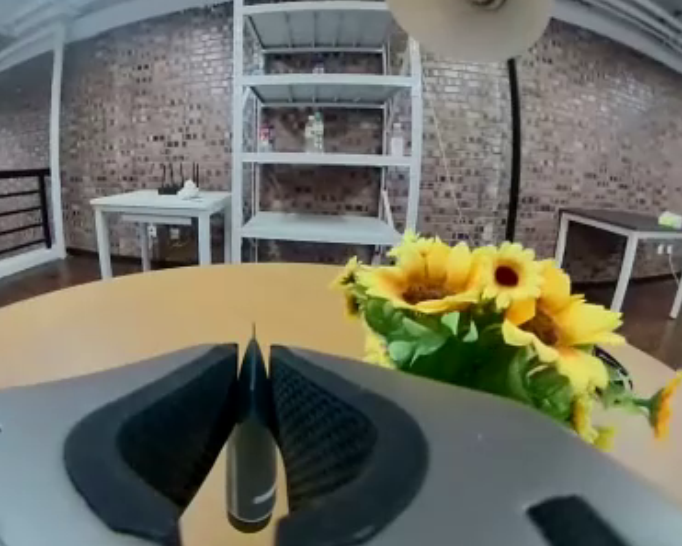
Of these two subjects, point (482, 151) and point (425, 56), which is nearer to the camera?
point (425, 56)

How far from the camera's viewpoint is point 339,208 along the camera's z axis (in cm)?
213.6

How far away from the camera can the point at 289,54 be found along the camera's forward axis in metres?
1.683

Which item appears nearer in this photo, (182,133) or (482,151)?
(182,133)

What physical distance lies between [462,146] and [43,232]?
4143 millimetres

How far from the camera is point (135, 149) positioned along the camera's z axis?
1.827m

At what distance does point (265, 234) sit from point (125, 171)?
5.516 ft

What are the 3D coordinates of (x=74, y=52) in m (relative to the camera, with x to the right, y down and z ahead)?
(-2.580, -2.163, 1.330)

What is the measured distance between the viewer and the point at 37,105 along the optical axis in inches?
57.47

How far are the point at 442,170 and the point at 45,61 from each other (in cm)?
429.2

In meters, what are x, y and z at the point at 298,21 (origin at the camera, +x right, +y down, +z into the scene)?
(-0.149, -1.470, 1.219)

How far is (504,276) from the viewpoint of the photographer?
14.8cm

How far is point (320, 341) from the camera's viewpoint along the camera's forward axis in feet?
1.231

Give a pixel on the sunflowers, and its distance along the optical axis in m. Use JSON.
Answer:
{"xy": [478, 307], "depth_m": 0.149}

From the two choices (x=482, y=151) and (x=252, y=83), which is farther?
(x=482, y=151)

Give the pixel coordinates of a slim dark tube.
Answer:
(252, 460)

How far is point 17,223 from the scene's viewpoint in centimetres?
163.6

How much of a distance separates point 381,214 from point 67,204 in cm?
315.8

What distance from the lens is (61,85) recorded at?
1.435m
